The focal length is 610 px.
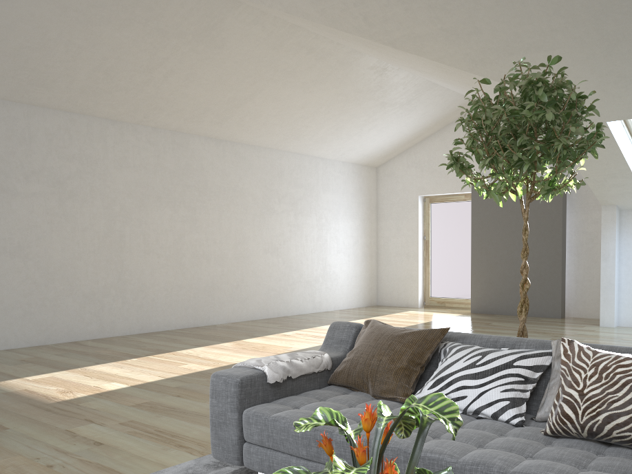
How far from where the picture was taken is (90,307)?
25.6 ft

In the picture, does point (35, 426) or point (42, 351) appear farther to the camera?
point (42, 351)

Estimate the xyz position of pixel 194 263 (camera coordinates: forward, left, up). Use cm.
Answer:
(898, 175, -40)

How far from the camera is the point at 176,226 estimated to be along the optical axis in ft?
28.8

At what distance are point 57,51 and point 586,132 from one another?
557cm

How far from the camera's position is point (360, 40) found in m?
6.68

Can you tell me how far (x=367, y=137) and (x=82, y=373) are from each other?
6.70 meters

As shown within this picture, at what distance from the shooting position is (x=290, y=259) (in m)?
10.4

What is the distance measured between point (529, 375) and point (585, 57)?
14.4 ft

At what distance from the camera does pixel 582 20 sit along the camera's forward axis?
5.32 metres

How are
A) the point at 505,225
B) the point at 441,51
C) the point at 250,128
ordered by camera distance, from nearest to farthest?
the point at 441,51 → the point at 250,128 → the point at 505,225

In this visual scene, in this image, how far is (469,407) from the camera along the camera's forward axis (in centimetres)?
235

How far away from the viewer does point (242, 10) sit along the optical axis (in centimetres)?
679

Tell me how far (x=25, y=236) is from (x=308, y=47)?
3997 mm

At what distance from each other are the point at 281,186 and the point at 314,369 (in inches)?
298

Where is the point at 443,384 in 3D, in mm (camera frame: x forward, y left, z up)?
(2473, -527, -615)

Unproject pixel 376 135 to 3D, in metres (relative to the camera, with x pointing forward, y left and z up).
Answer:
(10.82, -1.07, 1.78)

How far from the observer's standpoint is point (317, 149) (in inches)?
421

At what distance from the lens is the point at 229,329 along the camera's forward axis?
8569 millimetres

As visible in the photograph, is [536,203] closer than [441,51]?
No

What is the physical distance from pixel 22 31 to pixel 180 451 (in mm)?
4771

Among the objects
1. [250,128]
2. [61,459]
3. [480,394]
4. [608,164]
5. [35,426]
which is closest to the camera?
[480,394]

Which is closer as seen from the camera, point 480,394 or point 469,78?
point 480,394
